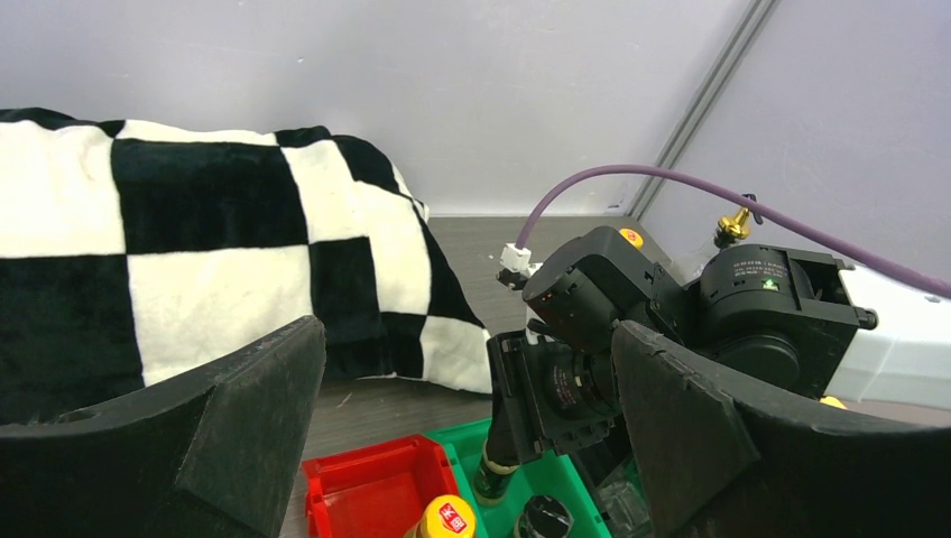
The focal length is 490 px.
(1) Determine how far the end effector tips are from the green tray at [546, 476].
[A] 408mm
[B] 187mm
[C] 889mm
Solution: [A] 408mm
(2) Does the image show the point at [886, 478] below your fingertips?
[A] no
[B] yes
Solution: [B] yes
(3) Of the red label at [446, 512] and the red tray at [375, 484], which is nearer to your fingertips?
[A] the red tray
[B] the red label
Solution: [B] the red label
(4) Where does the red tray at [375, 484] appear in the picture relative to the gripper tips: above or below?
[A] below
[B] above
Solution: [A] below
